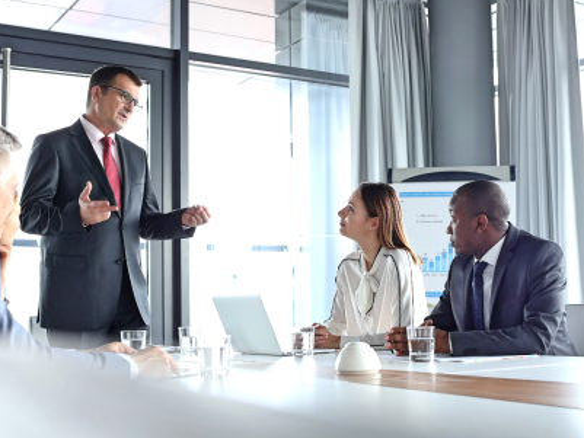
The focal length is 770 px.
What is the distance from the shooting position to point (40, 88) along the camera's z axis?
14.7 feet

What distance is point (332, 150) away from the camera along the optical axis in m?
5.38

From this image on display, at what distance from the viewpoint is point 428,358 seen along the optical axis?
2.02 meters

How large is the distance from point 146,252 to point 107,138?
4.85ft

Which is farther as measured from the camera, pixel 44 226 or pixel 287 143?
pixel 287 143

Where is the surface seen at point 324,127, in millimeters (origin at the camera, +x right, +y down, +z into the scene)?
(226, -642, 5391)

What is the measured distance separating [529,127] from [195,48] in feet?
7.53

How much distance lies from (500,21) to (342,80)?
1.25 meters

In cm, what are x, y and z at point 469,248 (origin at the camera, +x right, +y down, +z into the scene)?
(64, 10, 273)

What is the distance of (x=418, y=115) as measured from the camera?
18.1 ft

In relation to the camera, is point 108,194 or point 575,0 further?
point 575,0

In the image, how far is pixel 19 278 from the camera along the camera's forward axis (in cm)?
432

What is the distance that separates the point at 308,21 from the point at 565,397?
465cm

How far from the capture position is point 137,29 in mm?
4791

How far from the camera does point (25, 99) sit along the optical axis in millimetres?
4436

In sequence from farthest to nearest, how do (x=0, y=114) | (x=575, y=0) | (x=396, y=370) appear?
(x=575, y=0)
(x=0, y=114)
(x=396, y=370)

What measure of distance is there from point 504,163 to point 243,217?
191cm

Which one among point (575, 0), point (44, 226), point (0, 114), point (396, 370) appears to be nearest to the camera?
point (396, 370)

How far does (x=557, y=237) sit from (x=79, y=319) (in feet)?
10.5

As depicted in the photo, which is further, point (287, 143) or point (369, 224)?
point (287, 143)

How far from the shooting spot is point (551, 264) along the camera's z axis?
2407 mm

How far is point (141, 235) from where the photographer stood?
132 inches

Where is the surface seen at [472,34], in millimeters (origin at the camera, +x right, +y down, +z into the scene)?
(1294, -1328, 5437)
